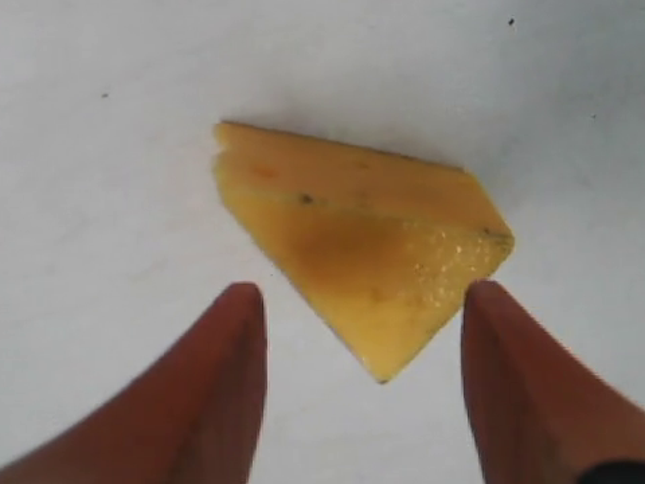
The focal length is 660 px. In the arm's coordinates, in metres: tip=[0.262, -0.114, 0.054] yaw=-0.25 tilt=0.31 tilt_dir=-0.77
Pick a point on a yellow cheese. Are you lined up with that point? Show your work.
Yellow cheese: pixel (380, 235)
Spot straight below the gripper: (332, 249)
Offset right in the image ≈ 0.011 m
Offset up in the image ≈ 0.002 m
Image right, in the arm's axes = (cos(yaw), sin(yaw)) = (cos(-0.25), sin(-0.25)) = (0.969, -0.247)
Image up, in the arm's axes = (-sin(yaw), cos(yaw)) = (0.247, 0.969)
Move = offset right × image right + offset up × image up = 0.011 × (0.969, -0.247) + 0.002 × (0.247, 0.969) = (0.011, -0.001) m
Target = tip + move = (0.262, -0.114) + (0.011, -0.001) = (0.273, -0.115) m
Length of the move = √(0.011² + (-0.001)²) = 0.011 m
Lined up (within 0.02 m)? 0.011 < 0.02, so yes
